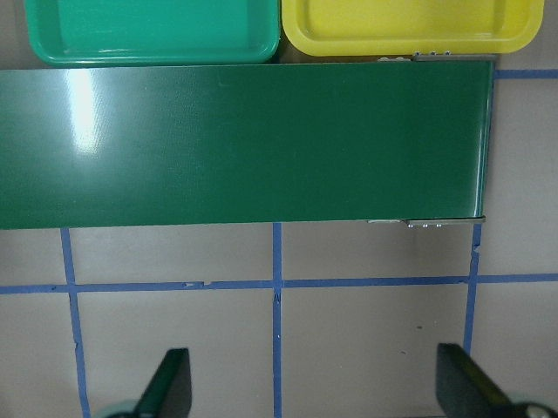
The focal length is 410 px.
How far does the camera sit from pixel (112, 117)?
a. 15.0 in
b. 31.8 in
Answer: a
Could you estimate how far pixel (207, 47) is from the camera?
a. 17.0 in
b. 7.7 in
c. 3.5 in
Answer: a
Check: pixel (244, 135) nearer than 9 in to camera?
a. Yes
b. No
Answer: b
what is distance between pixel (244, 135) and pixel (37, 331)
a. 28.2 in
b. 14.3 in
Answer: b
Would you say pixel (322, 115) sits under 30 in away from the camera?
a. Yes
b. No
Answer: a
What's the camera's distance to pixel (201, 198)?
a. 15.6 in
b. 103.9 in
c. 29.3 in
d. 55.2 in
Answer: a
